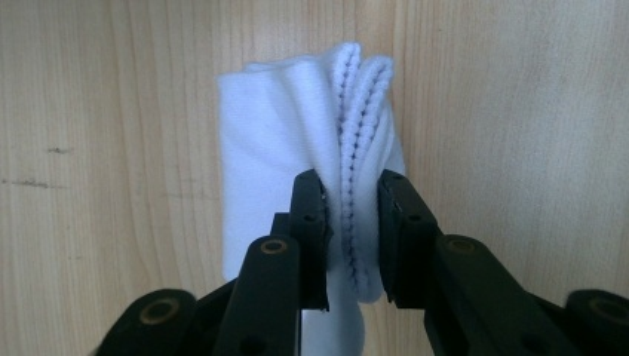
Looking at this photo, what's the depth of the wooden table at (112, 111)? Measure in cm.
17.0cm
Please identify which of point (261, 281) and point (201, 252) is nearest the camera.
Point (261, 281)
Please report the distance between the lens and point (370, 97). Measure in cm.
10.3cm
Find the real distance, not the image one, between the wooden table at (112, 111) and point (451, 192). Measure in cm.
17.9cm
How far from the camera would you say point (438, 200) is? Measure in cm.
15.7cm
what's the real distance point (370, 97) to point (261, 281)
Measure in cm.
6.8cm
Checking: how far is point (144, 195) from my camera right now? Measure in cm.
17.5cm
I need the actual distance from point (144, 195) to point (201, 252), not the on-screen one. Measure in cm.
4.4cm
